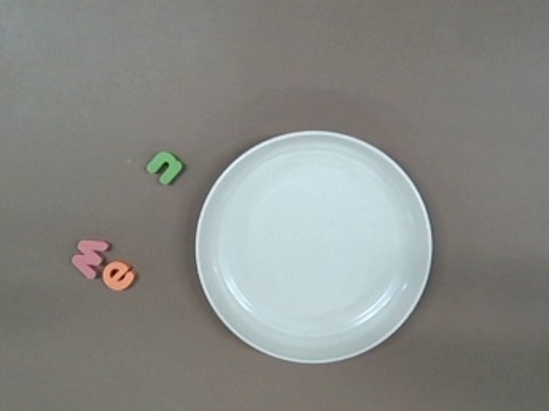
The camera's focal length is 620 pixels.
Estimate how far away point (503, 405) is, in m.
0.56
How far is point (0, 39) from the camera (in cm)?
51.6
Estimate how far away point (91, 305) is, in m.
0.55
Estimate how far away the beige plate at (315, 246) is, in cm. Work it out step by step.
Real span ≈ 19.9 cm
Edge pixels: (196, 246), (432, 246)
Span in pixels = 432 - 196 = 236 px
Distance = focal length · real span / span in pixels = 620 · 19.9 / 236 = 52.3 cm
